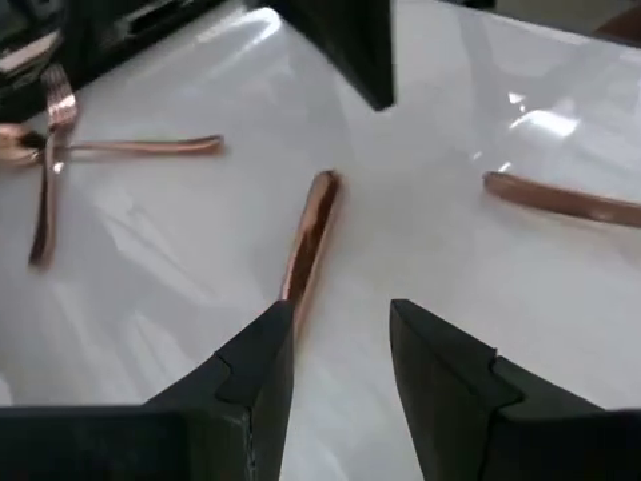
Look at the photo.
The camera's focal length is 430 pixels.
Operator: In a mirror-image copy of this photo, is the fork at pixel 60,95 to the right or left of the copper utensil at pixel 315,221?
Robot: right
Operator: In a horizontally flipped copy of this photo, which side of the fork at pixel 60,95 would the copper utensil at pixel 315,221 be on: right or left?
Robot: left
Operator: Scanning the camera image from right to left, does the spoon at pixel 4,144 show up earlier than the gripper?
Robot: no
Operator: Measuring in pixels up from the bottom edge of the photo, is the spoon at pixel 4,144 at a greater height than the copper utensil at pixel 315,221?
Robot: yes
